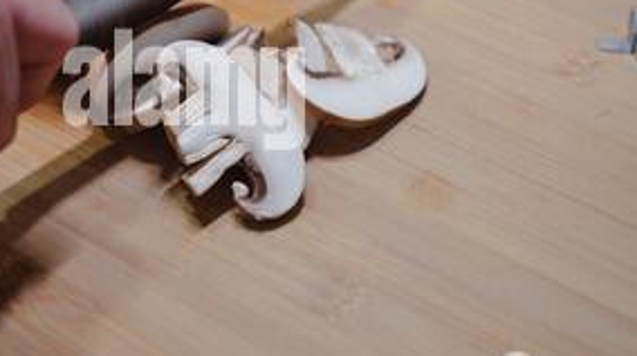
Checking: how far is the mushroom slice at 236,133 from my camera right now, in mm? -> Approx. 590 millimeters.
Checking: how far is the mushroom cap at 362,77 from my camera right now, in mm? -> Approx. 621 millimeters.
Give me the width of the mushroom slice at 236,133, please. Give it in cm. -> Approx. 4.4 centimeters.
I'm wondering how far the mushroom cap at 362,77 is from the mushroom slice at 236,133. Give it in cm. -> Approx. 6.3 centimeters.
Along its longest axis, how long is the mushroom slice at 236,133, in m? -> Approx. 0.076 meters.
